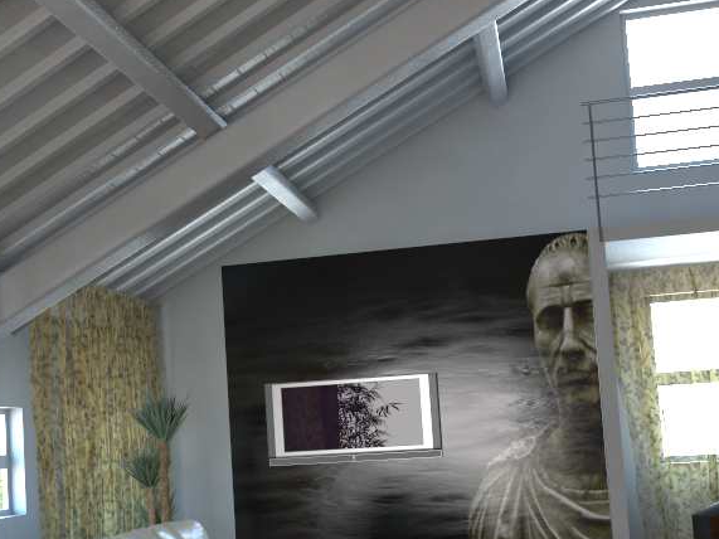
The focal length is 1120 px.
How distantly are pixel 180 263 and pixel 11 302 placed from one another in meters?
2.84

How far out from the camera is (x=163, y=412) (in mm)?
7366

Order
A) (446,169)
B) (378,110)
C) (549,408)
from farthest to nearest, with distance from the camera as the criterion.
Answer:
1. (446,169)
2. (378,110)
3. (549,408)

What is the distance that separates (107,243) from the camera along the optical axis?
740cm

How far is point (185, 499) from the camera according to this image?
1041 cm

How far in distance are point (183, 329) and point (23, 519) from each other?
2.39 metres

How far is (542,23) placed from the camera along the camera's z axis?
9829 millimetres

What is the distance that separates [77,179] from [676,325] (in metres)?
9.73

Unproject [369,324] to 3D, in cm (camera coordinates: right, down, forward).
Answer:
(8, 42, 865)

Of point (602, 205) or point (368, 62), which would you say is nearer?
point (368, 62)

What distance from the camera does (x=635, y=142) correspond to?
33.7ft

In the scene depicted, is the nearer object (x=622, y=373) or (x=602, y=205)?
(x=602, y=205)

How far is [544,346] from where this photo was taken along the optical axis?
27.6 feet

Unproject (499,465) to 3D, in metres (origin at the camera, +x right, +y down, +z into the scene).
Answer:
(1.04, 1.46, 8.33)

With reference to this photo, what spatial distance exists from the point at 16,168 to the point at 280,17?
6.20 feet

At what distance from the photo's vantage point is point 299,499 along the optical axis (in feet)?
28.0

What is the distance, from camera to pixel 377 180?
10529 millimetres

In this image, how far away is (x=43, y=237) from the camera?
26.5 ft

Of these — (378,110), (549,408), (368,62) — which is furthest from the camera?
(378,110)

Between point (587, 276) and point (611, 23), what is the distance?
118 inches

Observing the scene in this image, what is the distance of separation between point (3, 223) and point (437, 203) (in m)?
4.35

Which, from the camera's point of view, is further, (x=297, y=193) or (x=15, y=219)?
(x=297, y=193)

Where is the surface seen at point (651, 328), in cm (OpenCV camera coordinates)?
(383, 79, 1506)
